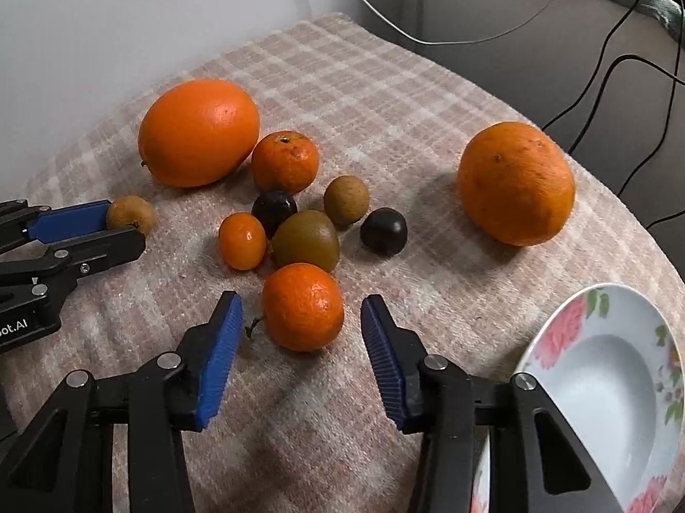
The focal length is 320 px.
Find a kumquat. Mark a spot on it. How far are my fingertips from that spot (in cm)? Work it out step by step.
Where the fingertips would meet: pixel (301, 308), depth: about 12.9 cm
Kumquat: pixel (242, 242), depth: about 14.5 cm
Ahead = object depth - fingertip depth = 14.5 - 12.9 = 1.6 cm
Right of the fingertips: about -2.7 cm
Down from the fingertips: about -2.7 cm
Straight-line distance = sqrt(ahead^2 + right^2 + down^2) = sqrt(1.6^2 + (-2.7)^2 + (-2.7)^2) = 4.1 cm
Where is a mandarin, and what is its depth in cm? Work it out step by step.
Location: (285, 160)
Edges: (250, 163), (319, 163)
Size in pixels = 319 - 250 = 69 px
True size: about 3.8 cm
Distance = focal length * true size / size in pixels = 320 * 3.8 / 69 = 17.6 cm
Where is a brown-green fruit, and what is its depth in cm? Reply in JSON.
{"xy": [130, 215], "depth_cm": 15.6}
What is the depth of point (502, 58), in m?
0.310
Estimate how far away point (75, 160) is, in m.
0.215
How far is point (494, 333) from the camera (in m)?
0.129
